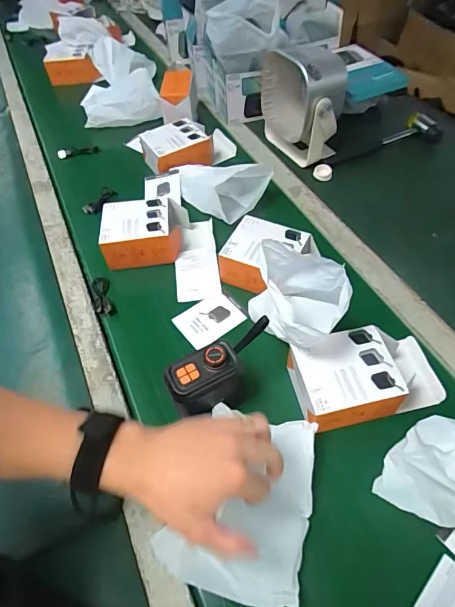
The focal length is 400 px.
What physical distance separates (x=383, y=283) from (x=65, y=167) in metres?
0.739

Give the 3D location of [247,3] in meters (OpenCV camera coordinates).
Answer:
(0.037, -0.567, 0.751)

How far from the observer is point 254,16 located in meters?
0.784

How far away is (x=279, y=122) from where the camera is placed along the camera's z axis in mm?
884

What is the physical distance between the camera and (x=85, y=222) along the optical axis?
0.987 meters

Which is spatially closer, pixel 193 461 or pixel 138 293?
pixel 193 461

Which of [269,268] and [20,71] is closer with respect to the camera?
[269,268]

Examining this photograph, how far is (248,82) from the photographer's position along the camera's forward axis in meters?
0.855

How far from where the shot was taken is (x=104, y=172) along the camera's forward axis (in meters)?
0.900

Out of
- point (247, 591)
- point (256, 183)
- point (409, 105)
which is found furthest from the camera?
point (409, 105)

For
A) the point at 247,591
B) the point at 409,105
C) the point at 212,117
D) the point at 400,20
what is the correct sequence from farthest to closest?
the point at 400,20, the point at 212,117, the point at 409,105, the point at 247,591

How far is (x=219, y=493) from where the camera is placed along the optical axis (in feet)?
0.983

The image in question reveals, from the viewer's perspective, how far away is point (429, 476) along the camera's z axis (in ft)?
1.282

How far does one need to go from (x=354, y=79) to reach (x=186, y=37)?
0.481m

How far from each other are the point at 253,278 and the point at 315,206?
0.791ft

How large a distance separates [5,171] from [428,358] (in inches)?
35.51

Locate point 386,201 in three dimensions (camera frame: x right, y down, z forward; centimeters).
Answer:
(31.2, -19.9, 77.6)

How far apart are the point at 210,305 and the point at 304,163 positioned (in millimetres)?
389

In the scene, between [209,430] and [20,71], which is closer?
[209,430]

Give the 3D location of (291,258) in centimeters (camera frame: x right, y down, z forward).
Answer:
(7.9, -5.4, 48.5)

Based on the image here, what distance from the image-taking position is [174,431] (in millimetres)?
332

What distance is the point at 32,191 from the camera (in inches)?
32.45

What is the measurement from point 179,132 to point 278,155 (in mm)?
212
